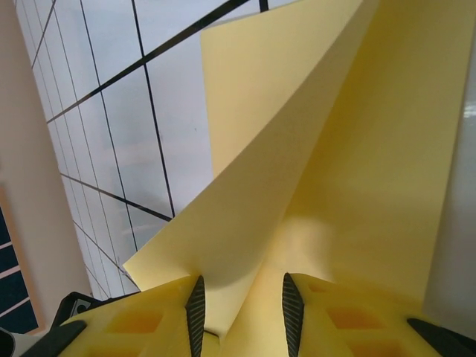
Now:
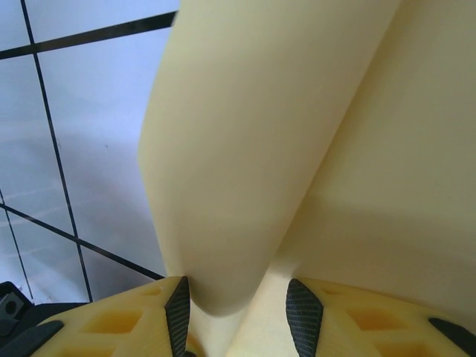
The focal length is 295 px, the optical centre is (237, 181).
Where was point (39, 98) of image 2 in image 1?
[147, 101]
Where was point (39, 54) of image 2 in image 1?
[147, 64]
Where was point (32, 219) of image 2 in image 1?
[144, 209]
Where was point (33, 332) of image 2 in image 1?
on the gripper
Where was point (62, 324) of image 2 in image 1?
on the gripper
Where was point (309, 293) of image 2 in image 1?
on the gripper
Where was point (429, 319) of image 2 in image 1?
on the gripper
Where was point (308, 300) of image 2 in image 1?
on the gripper
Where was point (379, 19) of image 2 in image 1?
out of view
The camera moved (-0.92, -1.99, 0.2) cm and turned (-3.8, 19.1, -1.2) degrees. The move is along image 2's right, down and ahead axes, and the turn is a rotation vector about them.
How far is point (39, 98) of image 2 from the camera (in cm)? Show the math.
In image 1: (147, 101)
Lens distortion: small
Corrected for the turn = (147, 101) rotated by (3.8, -19.1, 1.2) degrees = (21, 59)
Parallax in y = 59 − 98 = -39 px
Pixels from centre = 59 − 181 = -122 px
Depth = (focal length × move down − pixels from centre × move ahead) ÷ parallax = (295 × (-1.99) − (-122) × 0.2) ÷ (-39) = (-587.05 − (-24.4)) ÷ (-39) = -562.65 ÷ (-39) = 14.4 cm
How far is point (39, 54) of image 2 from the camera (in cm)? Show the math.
In image 1: (147, 64)
Lens distortion: small
Corrected for the turn = (147, 64) rotated by (3.8, -19.1, 1.2) degrees = (20, 13)
Parallax in y = 13 − 54 = -41 px
Pixels from centre = 13 − 181 = -168 px
Depth = (focal length × move down − pixels from centre × move ahead) ÷ parallax = (295 × (-1.99) − (-168) × 0.2) ÷ (-41) = (-587.05 − (-33.6)) ÷ (-41) = -553.45 ÷ (-41) = 13.5 cm
